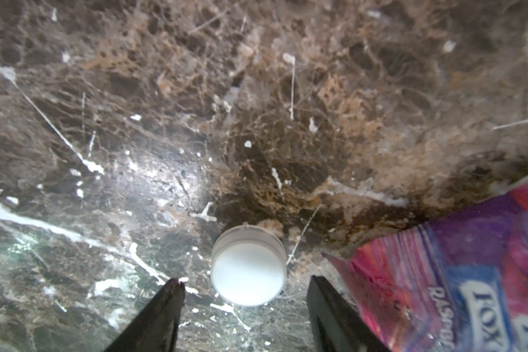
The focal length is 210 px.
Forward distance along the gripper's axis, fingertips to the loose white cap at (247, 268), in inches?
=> 0.4 in
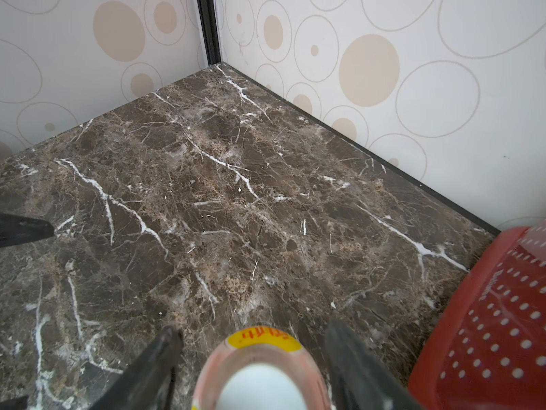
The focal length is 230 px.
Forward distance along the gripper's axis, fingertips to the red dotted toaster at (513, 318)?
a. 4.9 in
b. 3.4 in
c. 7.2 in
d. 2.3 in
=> d. 2.3 in
